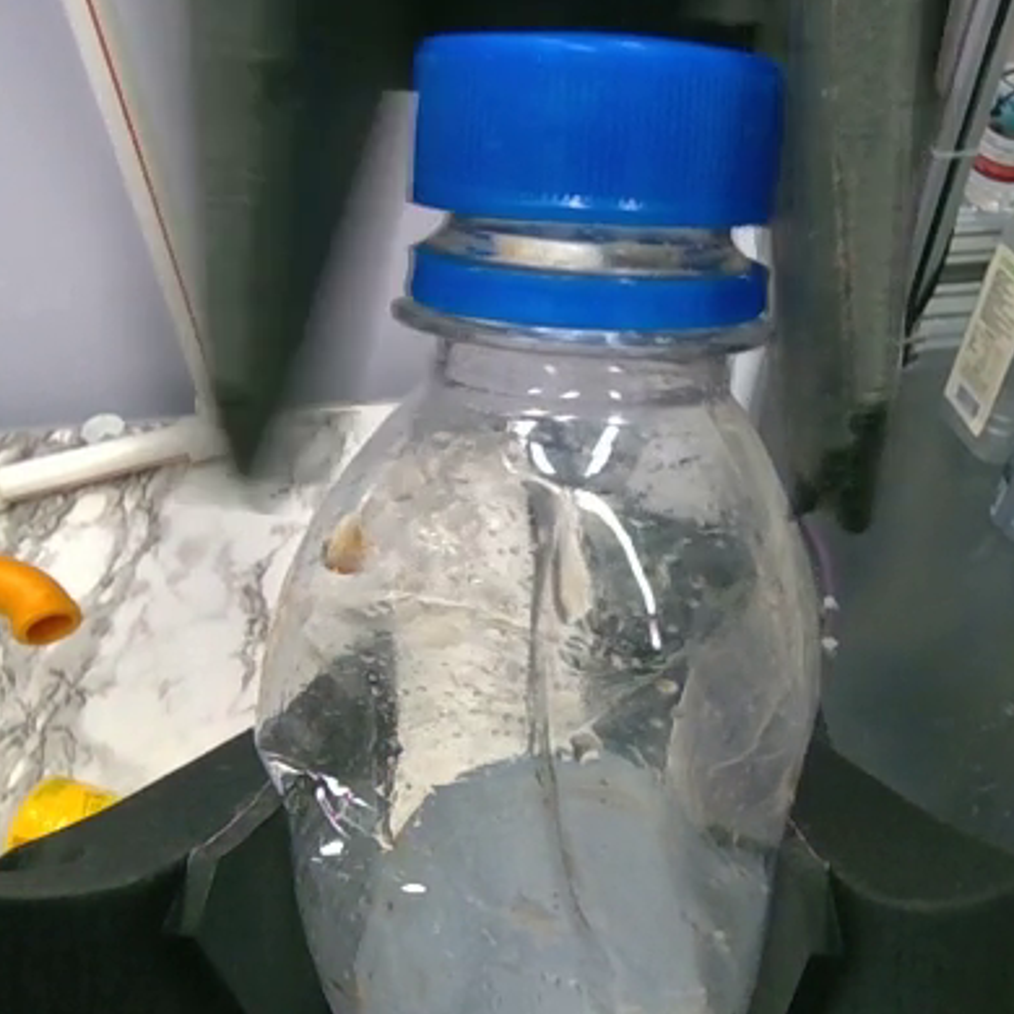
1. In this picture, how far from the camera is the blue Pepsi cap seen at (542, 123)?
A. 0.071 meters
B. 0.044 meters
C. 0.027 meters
A. 0.071 meters
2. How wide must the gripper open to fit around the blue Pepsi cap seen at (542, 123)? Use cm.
1.2 centimeters
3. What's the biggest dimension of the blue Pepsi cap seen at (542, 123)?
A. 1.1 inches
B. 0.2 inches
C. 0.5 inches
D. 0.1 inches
A. 1.1 inches
